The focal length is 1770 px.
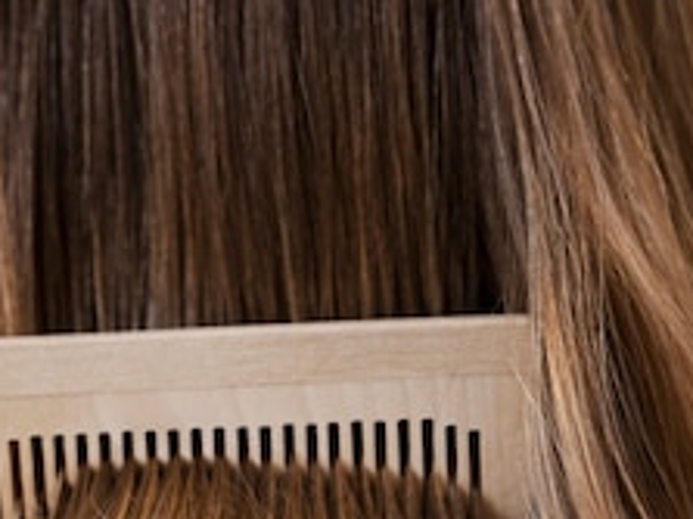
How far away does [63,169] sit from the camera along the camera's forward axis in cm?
43

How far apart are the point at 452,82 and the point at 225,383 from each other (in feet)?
0.31

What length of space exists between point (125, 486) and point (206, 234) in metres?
0.06

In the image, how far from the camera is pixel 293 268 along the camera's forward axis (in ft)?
1.37

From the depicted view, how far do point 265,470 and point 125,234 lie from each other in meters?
0.07

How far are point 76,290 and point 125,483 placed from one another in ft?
0.18

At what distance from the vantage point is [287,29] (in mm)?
421

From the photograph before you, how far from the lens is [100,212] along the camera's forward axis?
423 millimetres

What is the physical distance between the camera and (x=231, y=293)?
42 centimetres

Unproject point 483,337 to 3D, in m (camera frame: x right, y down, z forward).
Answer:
(0.03, 0.02, 0.39)

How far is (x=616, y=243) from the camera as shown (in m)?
0.40

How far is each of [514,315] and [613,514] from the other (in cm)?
5

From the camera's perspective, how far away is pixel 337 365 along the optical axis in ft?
1.27

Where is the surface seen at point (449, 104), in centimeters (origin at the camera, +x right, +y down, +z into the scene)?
(2, -4, 42)

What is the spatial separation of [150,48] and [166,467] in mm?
101

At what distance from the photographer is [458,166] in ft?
1.40

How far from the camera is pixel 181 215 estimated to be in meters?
0.42

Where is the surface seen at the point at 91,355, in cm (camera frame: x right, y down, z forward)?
(-6, 2, 39)
